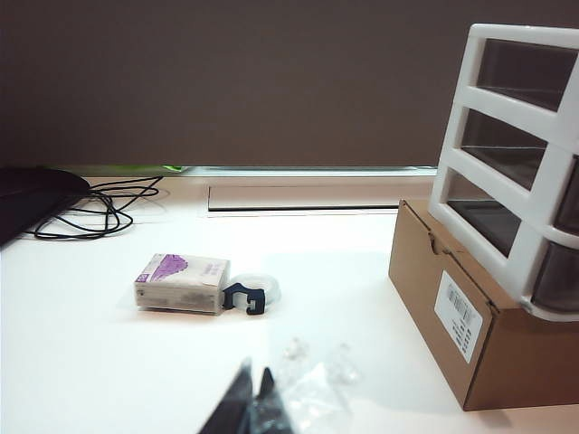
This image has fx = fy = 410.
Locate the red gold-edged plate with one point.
I can't spot any red gold-edged plate.
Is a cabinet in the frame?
Yes
